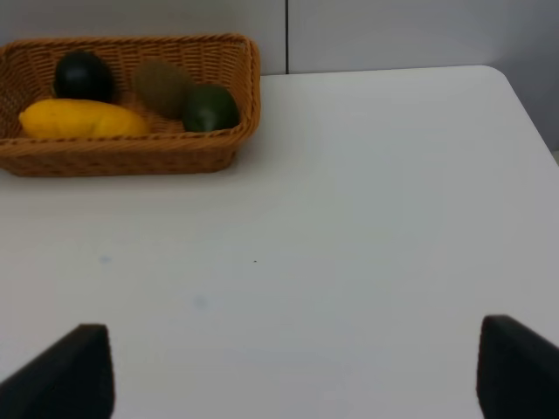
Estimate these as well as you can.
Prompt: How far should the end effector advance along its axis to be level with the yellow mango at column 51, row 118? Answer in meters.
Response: 0.385 meters or so.

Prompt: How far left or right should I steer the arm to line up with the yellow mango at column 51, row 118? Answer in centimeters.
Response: 21.2 centimeters left.

